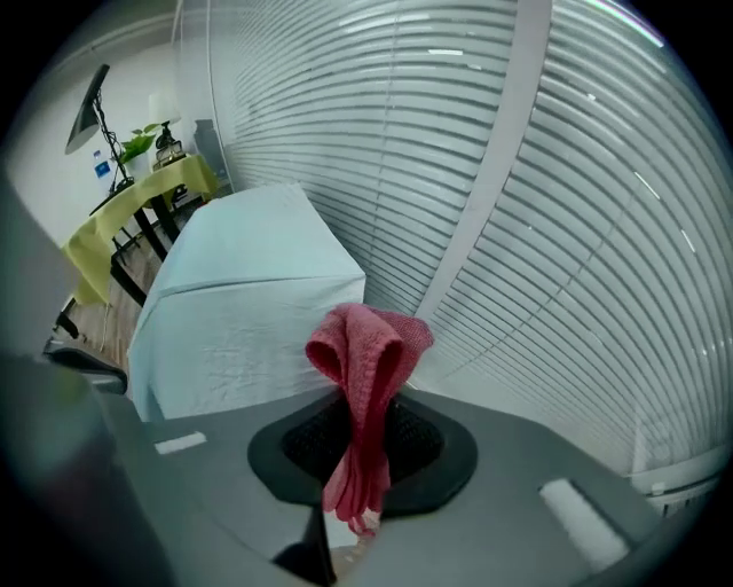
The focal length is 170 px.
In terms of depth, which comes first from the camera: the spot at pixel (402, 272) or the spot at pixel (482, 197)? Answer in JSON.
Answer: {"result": "spot at pixel (482, 197)"}
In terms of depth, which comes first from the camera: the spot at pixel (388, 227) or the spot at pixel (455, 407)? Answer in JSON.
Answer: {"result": "spot at pixel (455, 407)"}
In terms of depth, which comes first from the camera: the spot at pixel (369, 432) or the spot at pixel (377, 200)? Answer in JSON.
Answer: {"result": "spot at pixel (369, 432)"}
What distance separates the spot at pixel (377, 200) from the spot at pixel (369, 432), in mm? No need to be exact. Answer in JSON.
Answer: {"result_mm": 335}
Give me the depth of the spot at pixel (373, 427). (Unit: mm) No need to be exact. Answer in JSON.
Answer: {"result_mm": 78}
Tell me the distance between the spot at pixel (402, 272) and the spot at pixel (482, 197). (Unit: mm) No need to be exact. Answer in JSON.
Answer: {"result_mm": 211}
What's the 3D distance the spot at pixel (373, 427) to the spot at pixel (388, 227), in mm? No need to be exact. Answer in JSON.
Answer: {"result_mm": 316}
